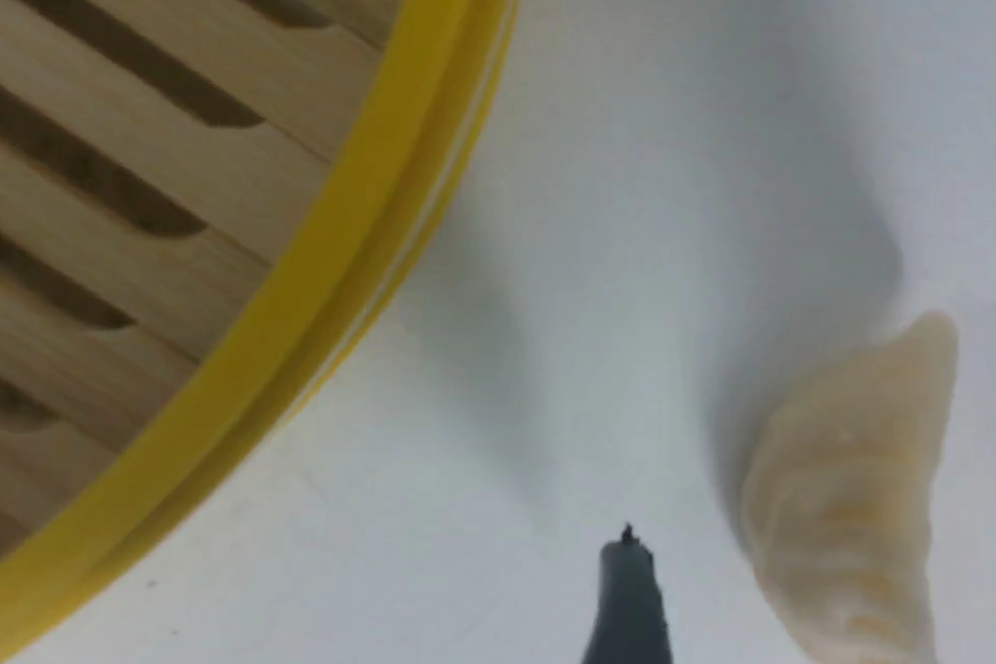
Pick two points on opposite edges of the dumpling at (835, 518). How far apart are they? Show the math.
Actual size ≈ 2.8 cm
Endpoints: (741, 515), (929, 521)
Size in pixels = √((929 - 741)² + (521 - 515)²) = 188 px
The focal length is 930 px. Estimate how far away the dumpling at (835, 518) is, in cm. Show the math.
Depth = focal length · actual size / size in pixels = 930 · 2.8 / 188 = 13.9 cm
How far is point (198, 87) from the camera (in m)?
0.106
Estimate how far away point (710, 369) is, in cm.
14.3
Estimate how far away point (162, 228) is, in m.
0.107
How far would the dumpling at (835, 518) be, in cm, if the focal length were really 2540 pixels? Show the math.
Depth = focal length · actual size / size in pixels = 2540 · 2.8 / 188 = 37.8 cm
